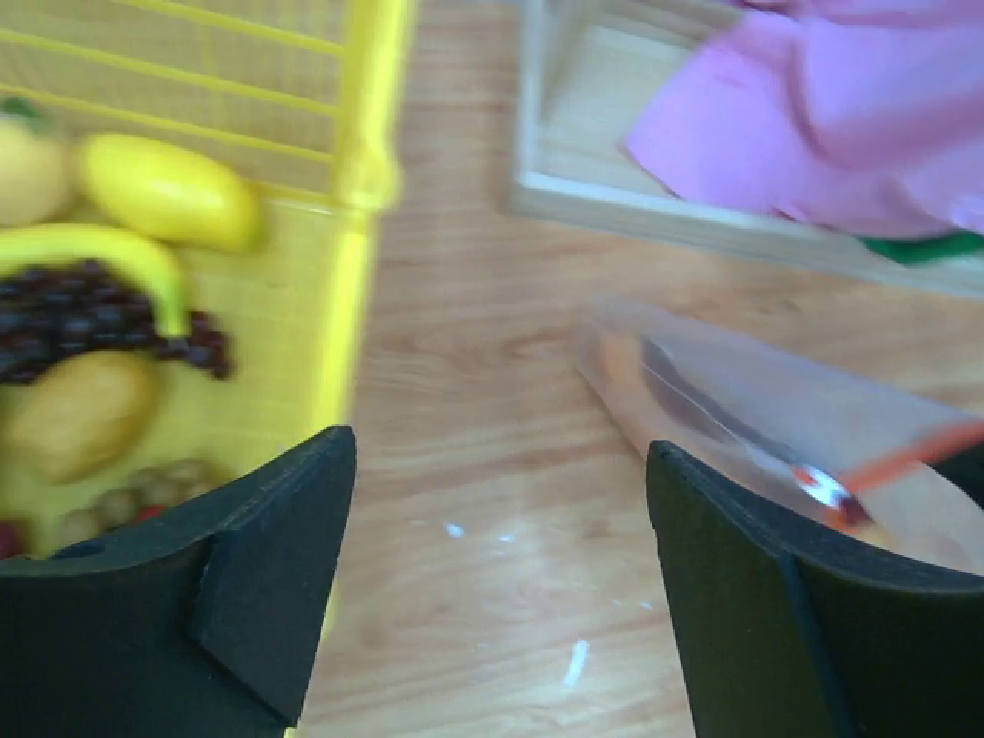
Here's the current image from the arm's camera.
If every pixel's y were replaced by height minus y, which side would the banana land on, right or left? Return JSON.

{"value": "left"}

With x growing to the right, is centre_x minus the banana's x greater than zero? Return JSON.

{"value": "yes"}

